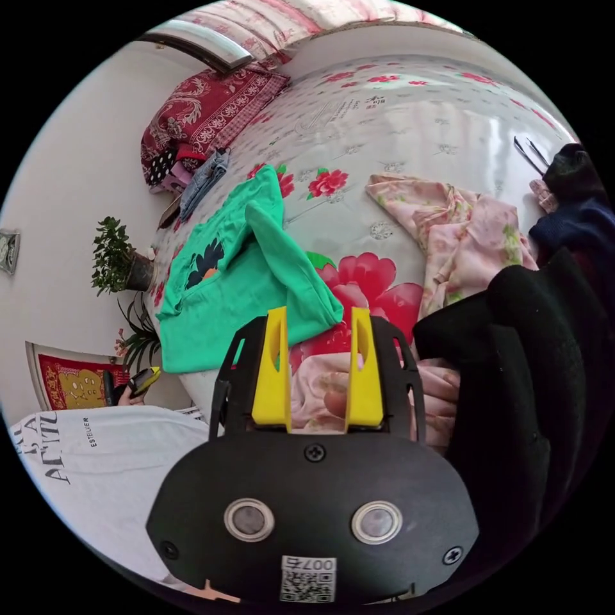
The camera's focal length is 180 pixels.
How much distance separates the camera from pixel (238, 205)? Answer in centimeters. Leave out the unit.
47.4

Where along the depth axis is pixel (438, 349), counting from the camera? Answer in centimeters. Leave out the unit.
15.2

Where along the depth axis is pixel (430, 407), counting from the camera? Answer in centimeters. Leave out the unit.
12.0

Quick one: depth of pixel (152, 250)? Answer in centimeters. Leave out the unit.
114.8

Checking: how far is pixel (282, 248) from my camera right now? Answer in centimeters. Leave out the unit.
26.9

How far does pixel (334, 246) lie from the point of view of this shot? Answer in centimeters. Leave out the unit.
29.5

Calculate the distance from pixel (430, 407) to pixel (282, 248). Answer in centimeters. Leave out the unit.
27.5

